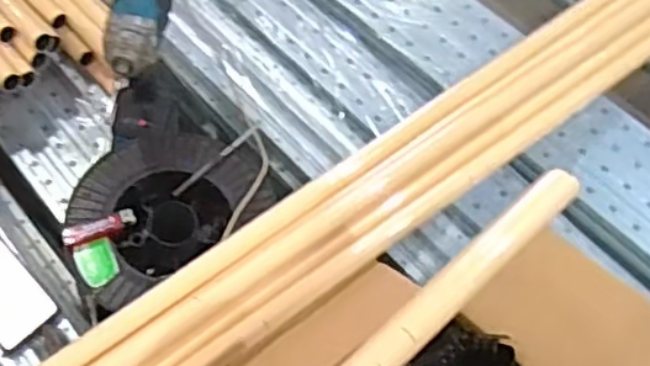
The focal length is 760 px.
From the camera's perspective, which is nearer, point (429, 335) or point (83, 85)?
point (429, 335)

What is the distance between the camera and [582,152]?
3.565 ft

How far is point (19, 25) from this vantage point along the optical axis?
3.172 feet

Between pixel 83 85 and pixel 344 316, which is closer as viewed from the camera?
pixel 344 316

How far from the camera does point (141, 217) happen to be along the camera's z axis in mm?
831

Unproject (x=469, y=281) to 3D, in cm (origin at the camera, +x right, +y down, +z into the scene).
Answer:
(9.4, 6.7, 53.0)

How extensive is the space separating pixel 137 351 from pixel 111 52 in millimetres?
311

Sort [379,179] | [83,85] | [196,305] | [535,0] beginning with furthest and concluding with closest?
[535,0]
[83,85]
[379,179]
[196,305]

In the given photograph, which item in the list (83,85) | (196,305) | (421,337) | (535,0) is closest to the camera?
(421,337)

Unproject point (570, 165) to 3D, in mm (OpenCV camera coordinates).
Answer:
(319, -22, 1076)

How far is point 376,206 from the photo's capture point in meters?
0.874

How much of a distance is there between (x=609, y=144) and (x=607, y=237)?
0.131 metres

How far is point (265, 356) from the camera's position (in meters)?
0.739

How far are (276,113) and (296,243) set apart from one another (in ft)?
0.723

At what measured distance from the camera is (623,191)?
41.80 inches

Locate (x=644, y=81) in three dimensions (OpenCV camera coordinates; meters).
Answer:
(0.470, -0.150, 1.239)

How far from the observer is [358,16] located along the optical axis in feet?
3.872

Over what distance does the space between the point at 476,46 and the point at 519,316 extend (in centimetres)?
49.2

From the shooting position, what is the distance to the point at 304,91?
104.9cm

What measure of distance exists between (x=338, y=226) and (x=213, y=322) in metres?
0.188

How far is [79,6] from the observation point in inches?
40.89

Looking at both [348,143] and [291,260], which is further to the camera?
[348,143]

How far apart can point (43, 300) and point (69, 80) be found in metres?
0.372
